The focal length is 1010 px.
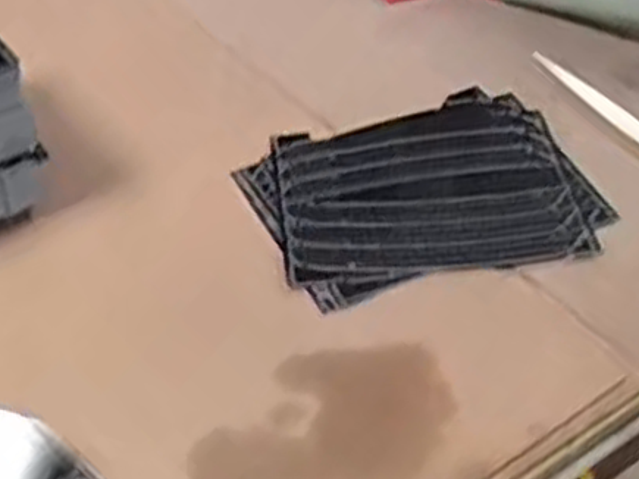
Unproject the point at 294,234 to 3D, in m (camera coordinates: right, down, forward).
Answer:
(-0.013, -0.002, 0.525)

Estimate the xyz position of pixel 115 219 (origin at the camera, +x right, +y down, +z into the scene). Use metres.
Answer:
(-0.109, -0.010, 0.545)

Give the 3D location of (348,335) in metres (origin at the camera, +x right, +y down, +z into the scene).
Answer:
(0.014, 0.046, 0.474)

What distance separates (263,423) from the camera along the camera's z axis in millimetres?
444

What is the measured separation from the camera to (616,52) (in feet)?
2.057

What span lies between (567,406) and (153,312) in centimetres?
20.3

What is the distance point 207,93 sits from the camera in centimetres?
61.9

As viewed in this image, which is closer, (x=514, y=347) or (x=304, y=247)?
(x=514, y=347)

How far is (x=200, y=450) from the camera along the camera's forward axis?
0.437 meters

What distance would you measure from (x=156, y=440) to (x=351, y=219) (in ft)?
0.520

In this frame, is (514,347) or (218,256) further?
(218,256)

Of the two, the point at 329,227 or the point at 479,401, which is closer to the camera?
the point at 479,401

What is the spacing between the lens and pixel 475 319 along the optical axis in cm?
47.5

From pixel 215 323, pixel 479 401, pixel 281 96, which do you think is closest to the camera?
pixel 479 401

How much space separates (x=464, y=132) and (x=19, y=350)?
0.890ft

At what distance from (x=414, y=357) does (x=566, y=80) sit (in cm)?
23.0

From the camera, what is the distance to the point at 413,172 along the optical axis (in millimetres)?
554

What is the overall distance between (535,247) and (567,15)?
0.676ft

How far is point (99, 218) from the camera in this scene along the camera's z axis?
54.8 centimetres

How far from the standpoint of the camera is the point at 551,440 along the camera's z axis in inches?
16.75

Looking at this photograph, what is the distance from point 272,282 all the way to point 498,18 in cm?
26.8

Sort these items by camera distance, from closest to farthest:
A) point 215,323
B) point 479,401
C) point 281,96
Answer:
1. point 479,401
2. point 215,323
3. point 281,96

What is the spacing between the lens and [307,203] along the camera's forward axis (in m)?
0.541
